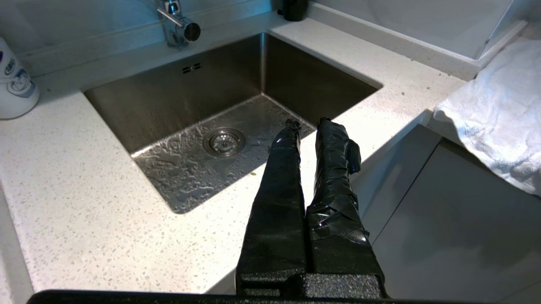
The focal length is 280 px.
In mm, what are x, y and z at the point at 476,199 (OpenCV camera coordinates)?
(428, 85, 567)

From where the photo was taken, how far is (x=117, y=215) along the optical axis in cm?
34.5

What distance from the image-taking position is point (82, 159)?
408 millimetres

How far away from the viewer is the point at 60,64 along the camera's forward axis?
1.880ft

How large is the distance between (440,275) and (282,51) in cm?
76.3

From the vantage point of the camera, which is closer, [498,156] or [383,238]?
[498,156]

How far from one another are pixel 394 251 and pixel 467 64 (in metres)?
0.555

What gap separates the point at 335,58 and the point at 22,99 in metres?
0.631

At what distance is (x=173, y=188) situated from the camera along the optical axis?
65.0cm

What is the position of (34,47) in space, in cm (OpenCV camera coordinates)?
(-47.2, -22.1, 54.0)

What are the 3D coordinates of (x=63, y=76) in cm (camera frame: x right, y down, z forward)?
(-42.9, -17.0, 56.1)

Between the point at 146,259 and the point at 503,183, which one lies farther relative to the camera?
the point at 503,183

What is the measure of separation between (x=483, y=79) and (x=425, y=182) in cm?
25.5

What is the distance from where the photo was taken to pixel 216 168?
2.290 feet

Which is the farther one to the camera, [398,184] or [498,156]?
[398,184]

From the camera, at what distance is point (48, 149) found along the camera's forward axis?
0.420m

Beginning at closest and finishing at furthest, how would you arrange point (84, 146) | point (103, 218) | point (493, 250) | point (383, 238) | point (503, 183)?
point (103, 218) → point (84, 146) → point (503, 183) → point (493, 250) → point (383, 238)

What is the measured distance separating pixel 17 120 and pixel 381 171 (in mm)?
763

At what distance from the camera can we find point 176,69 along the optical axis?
2.174 feet

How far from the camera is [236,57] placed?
76.2 centimetres

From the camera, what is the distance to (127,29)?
0.630m

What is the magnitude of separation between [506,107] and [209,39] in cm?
69.1

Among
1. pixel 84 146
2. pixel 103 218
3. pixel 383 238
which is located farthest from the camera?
pixel 383 238
